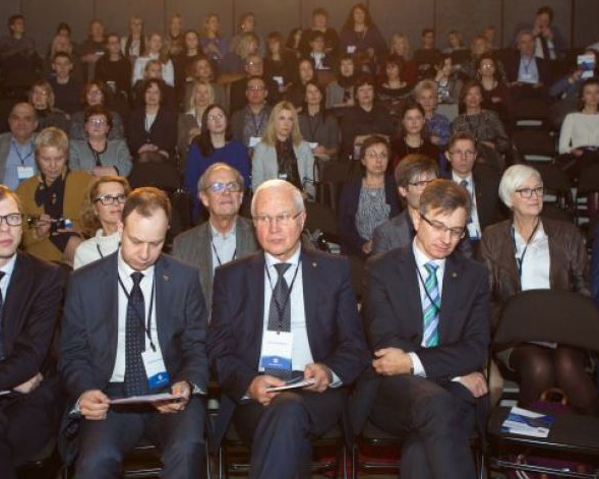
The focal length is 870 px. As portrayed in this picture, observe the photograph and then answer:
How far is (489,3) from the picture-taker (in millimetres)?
14179

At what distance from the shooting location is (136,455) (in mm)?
3583

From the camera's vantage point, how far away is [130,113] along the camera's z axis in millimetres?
8579

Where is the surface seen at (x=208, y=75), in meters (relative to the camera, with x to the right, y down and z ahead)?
(-0.98, -1.77, 9.37)

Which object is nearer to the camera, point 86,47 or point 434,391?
point 434,391

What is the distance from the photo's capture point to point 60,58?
959cm

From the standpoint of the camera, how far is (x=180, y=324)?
3.64 meters

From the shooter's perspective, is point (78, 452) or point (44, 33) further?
point (44, 33)

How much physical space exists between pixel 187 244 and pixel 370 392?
1408 millimetres

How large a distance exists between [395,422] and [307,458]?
415mm

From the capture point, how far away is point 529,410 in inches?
153

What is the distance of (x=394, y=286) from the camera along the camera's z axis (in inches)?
148

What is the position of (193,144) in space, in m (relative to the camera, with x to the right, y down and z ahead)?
(-0.87, -0.78, 7.12)

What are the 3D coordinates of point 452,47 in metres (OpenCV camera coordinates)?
(2.23, -2.81, 12.62)

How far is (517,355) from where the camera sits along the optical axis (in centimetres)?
422

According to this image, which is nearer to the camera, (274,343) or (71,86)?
(274,343)

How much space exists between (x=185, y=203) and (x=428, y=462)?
3.82 metres

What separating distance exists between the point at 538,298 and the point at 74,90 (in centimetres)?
699

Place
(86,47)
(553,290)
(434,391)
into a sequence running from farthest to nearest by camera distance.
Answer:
(86,47) → (553,290) → (434,391)

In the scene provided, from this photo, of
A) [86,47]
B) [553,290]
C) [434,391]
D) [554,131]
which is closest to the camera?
[434,391]

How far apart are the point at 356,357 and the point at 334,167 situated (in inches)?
148

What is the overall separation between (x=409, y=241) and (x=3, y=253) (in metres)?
2.16

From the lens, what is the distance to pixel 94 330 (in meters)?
3.55
